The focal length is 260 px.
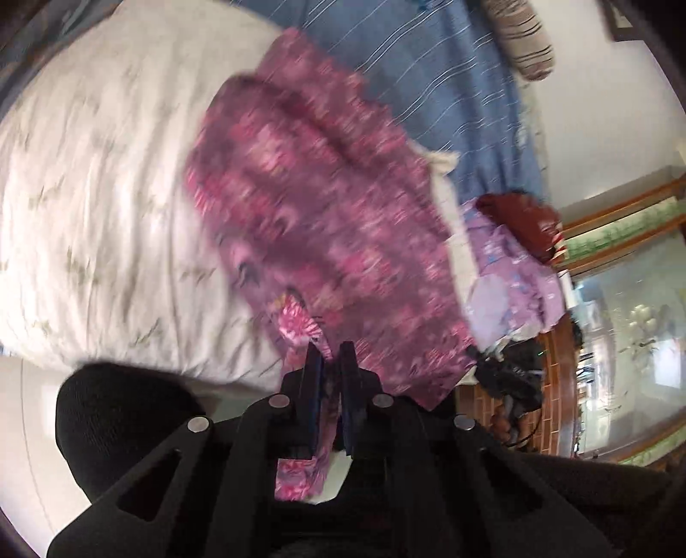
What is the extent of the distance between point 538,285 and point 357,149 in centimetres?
68.2

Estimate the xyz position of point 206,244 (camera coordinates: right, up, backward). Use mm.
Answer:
(-79, 23, -151)

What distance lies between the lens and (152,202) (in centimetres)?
12.8

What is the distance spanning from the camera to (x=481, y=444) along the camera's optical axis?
6.1 centimetres

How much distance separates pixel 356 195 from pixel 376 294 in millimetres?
108

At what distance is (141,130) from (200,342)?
0.492 ft

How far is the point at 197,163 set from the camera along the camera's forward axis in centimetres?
14.9

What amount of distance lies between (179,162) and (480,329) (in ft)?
2.185

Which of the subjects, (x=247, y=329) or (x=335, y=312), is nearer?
(x=247, y=329)

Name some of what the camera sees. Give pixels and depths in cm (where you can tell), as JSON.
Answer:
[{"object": "cream leaf-print bedspread", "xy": [97, 193]}, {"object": "striped bolster", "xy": [526, 47]}, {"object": "purple-pink floral garment", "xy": [325, 205], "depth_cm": 23.8}, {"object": "blue striped blanket", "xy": [429, 86], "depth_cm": 45.9}]

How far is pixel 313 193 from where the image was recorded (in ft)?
0.751

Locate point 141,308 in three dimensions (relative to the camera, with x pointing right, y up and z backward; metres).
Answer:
(-0.109, -0.015, -0.122)

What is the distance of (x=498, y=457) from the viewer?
54 mm

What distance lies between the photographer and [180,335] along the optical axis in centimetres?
14.2

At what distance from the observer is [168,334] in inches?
5.36

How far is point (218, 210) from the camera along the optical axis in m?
0.159

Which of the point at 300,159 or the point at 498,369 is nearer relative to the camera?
the point at 300,159
